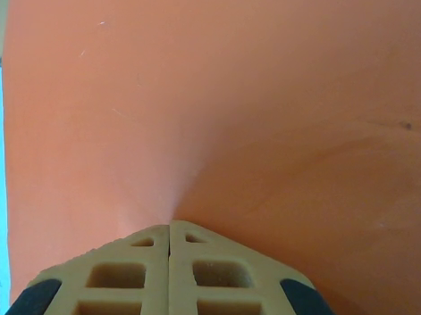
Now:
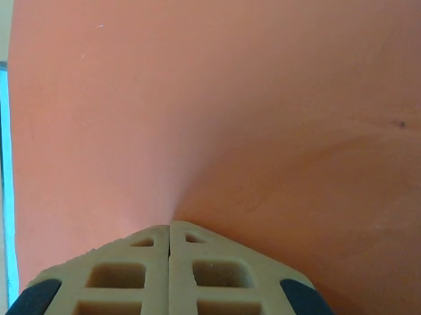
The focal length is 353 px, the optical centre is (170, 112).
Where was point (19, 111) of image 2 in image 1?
[13, 107]
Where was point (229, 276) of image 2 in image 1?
on the gripper
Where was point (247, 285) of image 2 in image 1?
on the gripper
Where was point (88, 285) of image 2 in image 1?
on the gripper
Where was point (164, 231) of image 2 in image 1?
on the gripper
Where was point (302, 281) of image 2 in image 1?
on the gripper
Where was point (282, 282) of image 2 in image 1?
on the gripper
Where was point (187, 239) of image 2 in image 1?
on the gripper
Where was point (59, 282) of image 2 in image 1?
on the gripper
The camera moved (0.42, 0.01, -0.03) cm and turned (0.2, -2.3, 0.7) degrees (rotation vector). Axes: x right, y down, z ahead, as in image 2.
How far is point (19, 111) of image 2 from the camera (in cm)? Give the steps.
In image 1: (13, 107)
Lens distortion: small
Corrected for the turn = (13, 107) rotated by (-0.2, 2.3, -0.7) degrees = (30, 110)
Parallax in x = 30 − 19 = 11 px
Pixels from centre = 30 − 170 = -140 px
Depth = (focal length × move right − pixels from centre × move ahead) / parallax = (353 × 0.42 − (-140) × (-0.03)) / 11 = (148.26 − 4.2) / 11 = 144.06 / 11 = 13.1 cm
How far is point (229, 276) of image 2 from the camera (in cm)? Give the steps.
In image 1: it moves with the camera, so can't triangulate
Depth ≈ 7.3 cm
